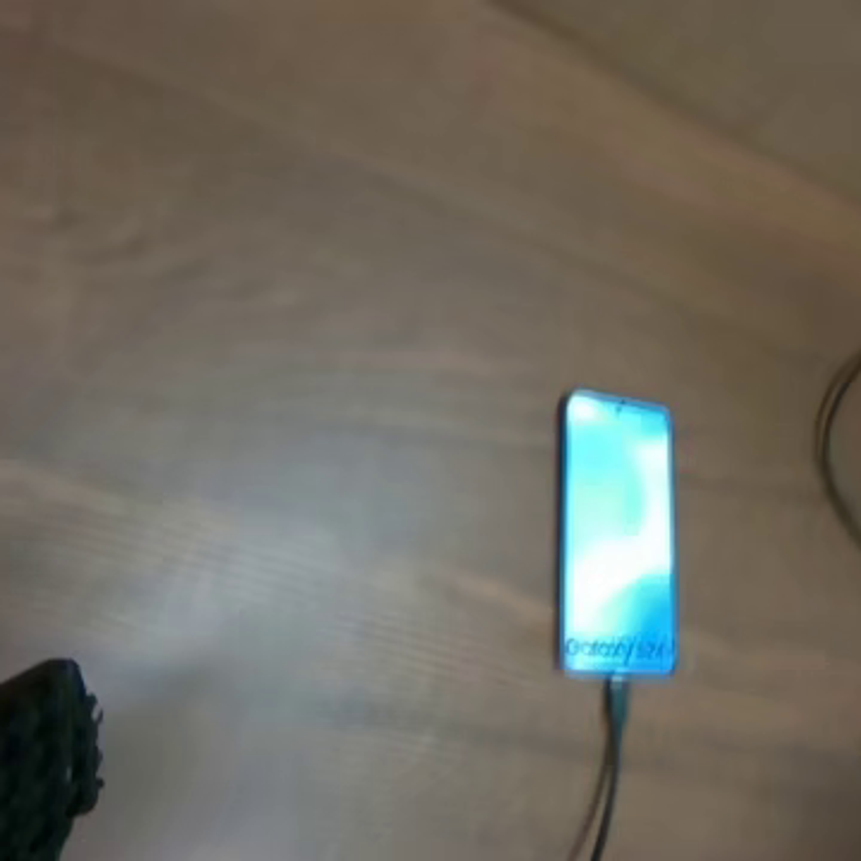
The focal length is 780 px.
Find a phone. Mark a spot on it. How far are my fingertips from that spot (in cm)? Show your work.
Where the fingertips would meet: pixel (462, 707), depth ~ 9.5 cm
Phone: pixel (615, 429), depth ~ 46.0 cm
Ahead = object depth - fingertip depth = 46.0 - 9.5 = 36.5 cm
Right of the fingertips ~ 8.7 cm
Down from the fingertips ~ -3.6 cm
Total distance = sqrt(ahead**2 + right**2 + down**2) = sqrt(36.5**2 + 8.7**2 + (-3.6)**2) = 37.7 cm
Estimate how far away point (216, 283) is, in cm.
38.8
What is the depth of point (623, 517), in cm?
44.8
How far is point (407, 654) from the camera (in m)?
0.384
